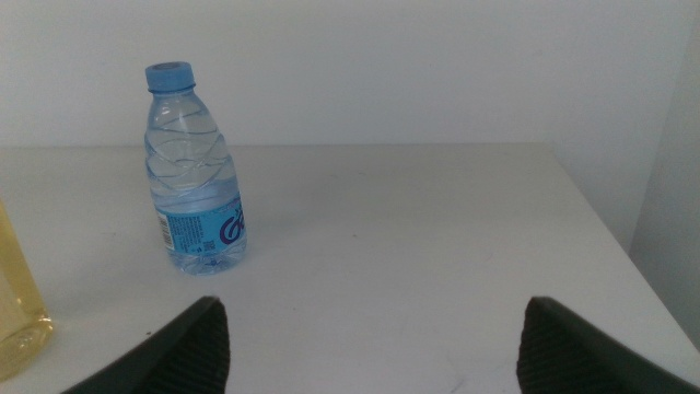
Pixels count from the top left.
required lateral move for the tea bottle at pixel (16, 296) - Left.
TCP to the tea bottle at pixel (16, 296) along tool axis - 17.4 centimetres.
